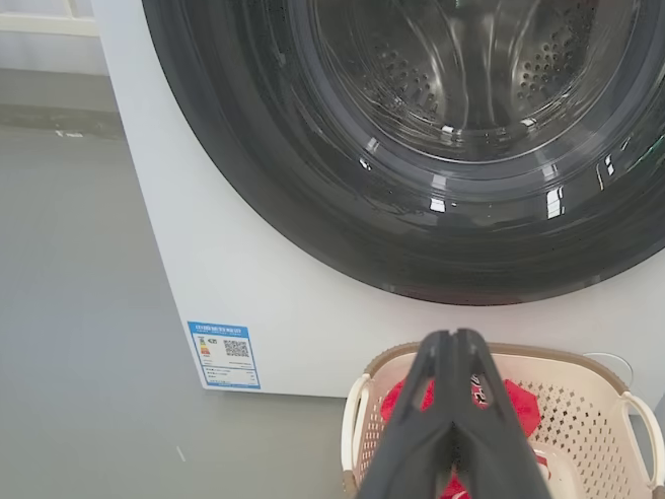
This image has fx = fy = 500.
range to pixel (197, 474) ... 57.4cm
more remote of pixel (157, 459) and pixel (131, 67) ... pixel (157, 459)
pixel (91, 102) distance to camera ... 121.8cm
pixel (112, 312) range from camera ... 78.2cm
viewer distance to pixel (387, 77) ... 46.0cm
